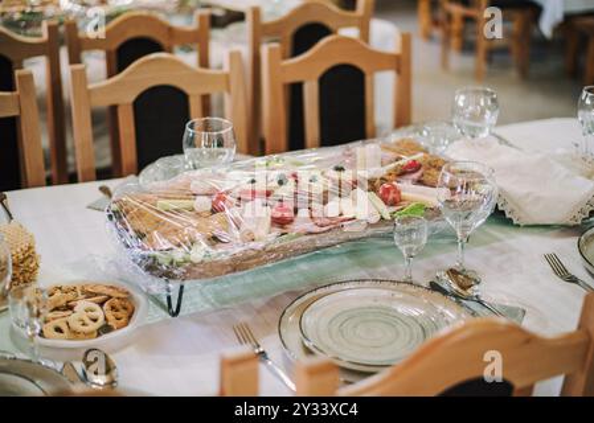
the plastic wrap over food at (271, 208) ↔ the dinner plate at (353, 286) distance - 0.18 meters.
the dinner plate at (353, 286) distance to camera - 1.79 meters.
distance camera to point (107, 271) - 1.88 meters.
lens-to-plastic wrap over food at (271, 208) distance - 1.87 meters.
direct distance the wine glass at (466, 201)–the bowl of cookies at (87, 317) - 0.59 meters.
the fork at (261, 353) distance to camera - 1.67 meters.
